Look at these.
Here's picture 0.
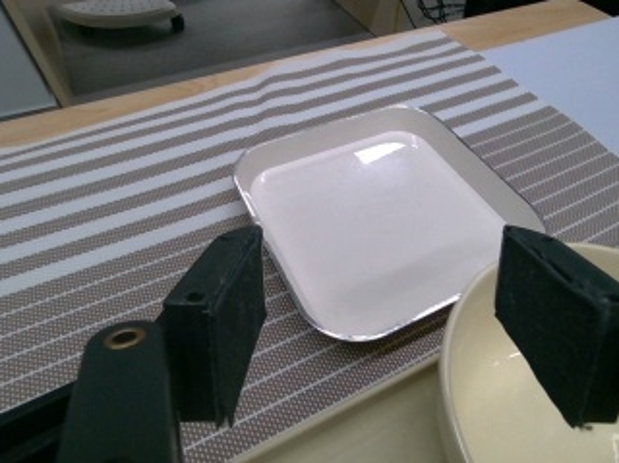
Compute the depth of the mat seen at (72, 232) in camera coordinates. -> roughly 0.251 m
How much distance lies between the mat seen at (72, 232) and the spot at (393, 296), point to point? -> roughly 0.188 m
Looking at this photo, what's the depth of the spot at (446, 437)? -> roughly 0.130 m
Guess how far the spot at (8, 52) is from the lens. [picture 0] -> roughly 1.084 m
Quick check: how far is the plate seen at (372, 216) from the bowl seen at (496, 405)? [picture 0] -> roughly 0.123 m
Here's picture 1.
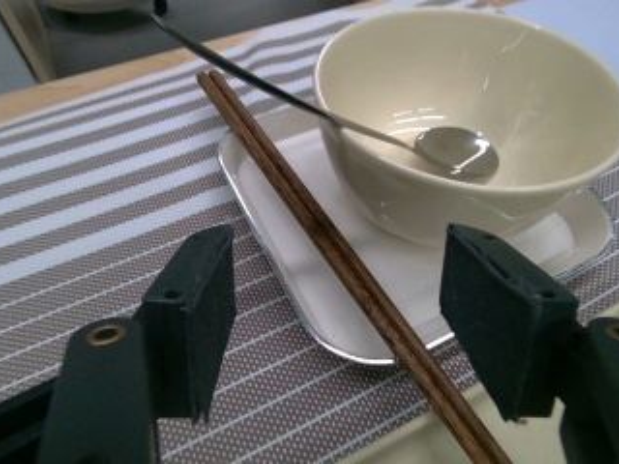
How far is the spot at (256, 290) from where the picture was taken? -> roughly 0.184 m
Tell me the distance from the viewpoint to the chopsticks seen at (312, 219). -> roughly 0.178 m
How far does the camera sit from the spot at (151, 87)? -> roughly 0.281 m
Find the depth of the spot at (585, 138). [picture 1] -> roughly 0.170 m
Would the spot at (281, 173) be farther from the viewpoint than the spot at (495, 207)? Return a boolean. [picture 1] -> true
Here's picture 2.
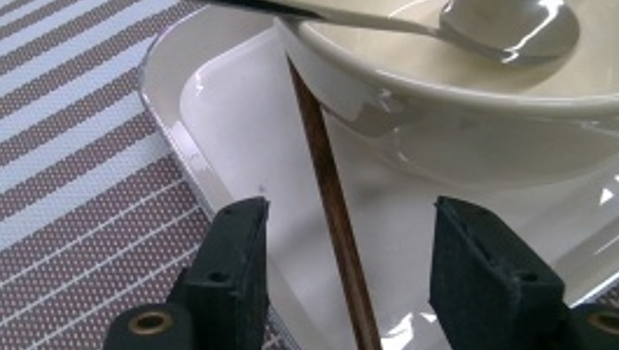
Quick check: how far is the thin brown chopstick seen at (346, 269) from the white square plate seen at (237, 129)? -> roughly 0.074 m
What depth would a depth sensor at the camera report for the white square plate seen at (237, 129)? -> roughly 0.174 m
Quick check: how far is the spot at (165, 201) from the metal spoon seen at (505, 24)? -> roughly 0.122 m
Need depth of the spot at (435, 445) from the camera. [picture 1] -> roughly 0.145 m
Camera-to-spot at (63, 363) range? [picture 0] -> roughly 0.201 m
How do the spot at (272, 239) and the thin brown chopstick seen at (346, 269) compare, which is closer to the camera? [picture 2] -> the thin brown chopstick seen at (346, 269)
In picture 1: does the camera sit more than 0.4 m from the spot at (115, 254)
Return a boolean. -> false
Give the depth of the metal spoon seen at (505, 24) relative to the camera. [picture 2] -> roughly 0.162 m
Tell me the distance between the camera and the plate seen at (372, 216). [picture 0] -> roughly 0.256 m
